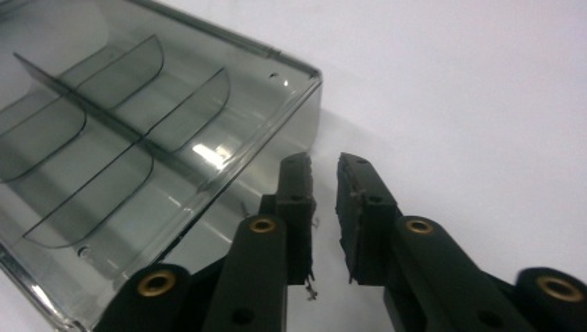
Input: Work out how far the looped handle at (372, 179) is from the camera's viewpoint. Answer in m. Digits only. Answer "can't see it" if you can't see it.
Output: can't see it
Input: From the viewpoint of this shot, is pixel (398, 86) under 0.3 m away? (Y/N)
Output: Y
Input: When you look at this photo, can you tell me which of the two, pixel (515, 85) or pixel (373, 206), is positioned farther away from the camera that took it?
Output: pixel (515, 85)
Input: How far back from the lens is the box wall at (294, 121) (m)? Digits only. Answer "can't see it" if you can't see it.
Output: 0.13
